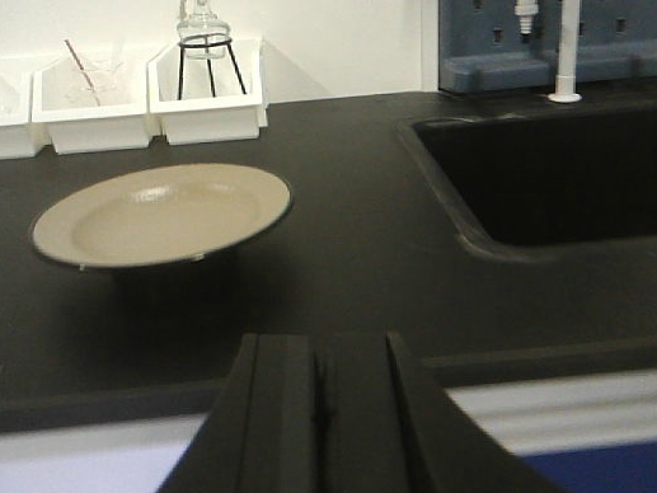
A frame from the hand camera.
1. Distance of pixel [365, 394] from the lens? Round it.
10 centimetres or so.
2. what is distance of pixel [243, 46] to the camera
Round it.
Estimated at 104 centimetres.
3. How far is pixel [348, 474] from me, looking through this camera? Round it.
Pixel [348, 474] sits about 9 centimetres away.
4. Which is the more distant of pixel [501, 106] and pixel [521, 431]?
I think pixel [501, 106].
5. Give the depth of pixel [95, 3] relative to the camera. Round it.
101 centimetres from the camera.
